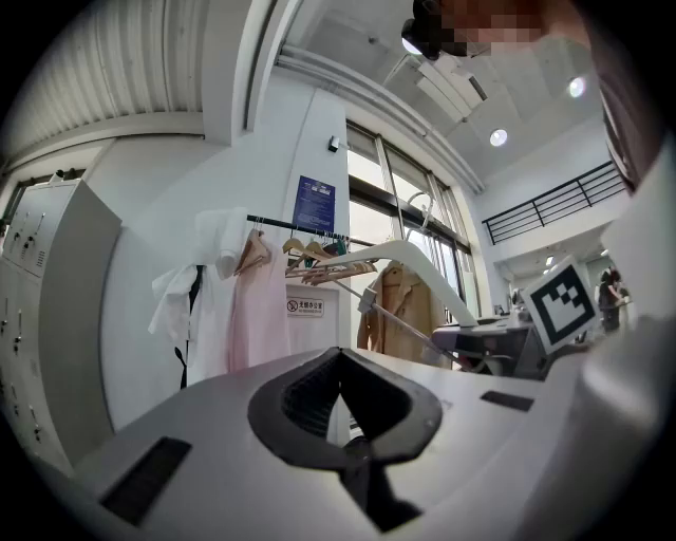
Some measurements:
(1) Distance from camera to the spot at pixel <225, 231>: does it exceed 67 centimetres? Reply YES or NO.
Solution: NO
